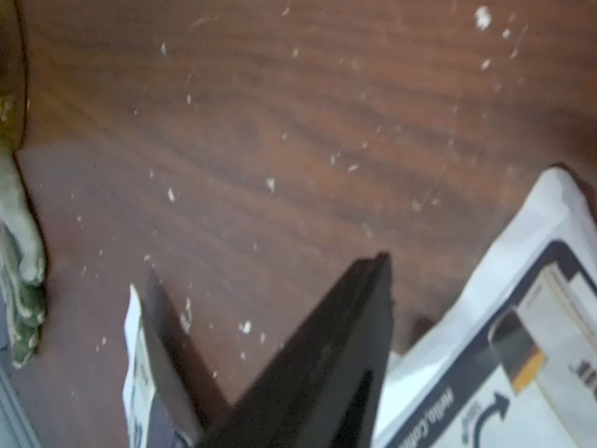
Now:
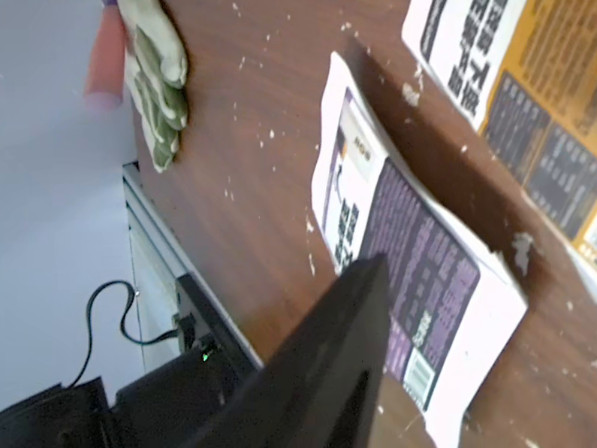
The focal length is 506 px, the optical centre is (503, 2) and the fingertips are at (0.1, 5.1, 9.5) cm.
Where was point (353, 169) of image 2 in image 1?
[140, 391]
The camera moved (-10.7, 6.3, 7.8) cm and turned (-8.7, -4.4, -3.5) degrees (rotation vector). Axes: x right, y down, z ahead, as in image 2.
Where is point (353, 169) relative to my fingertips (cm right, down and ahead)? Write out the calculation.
Same point in image 1: (140, 391)
Lens distortion: small
With the camera's turn undone = (140, 391) rotated by (8.7, 4.4, 3.5) degrees = (207, 248)
Parallax in x = 207 - 353 = -146 px
Pixels from centre = 207 - 503 = -296 px
Depth = (focal length · move right - pixels from centre · move ahead) / parallax = (506 · (-10.7) - (-296) · 7.8) / (-146) = (-5414.2 - (-2308.8)) / (-146) = -3105.4 / (-146) = 21.3 cm
Right of the camera ≈ -6.3 cm
Down from the camera ≈ 6.5 cm
From the fingertips = (right, down, depth) - fingertips = (-6.3, 6.5, 21.3) - (0.1, 5.1, 9.5) = (-6.4, 1.4, 11.8) cm
Between the fingers? no
